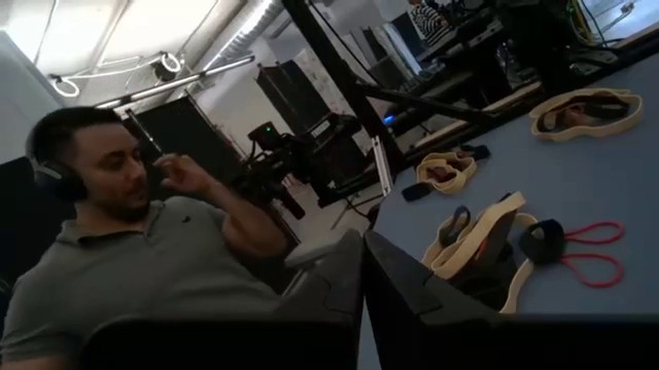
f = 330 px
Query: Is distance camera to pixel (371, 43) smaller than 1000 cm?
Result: yes
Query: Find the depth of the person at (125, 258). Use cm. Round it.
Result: 57 cm
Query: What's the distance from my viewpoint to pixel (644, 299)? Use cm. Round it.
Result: 24 cm
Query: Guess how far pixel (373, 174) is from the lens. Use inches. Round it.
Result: 34 in
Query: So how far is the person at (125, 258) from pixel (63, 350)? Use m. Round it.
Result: 0.15 m
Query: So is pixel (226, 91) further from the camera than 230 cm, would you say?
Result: yes
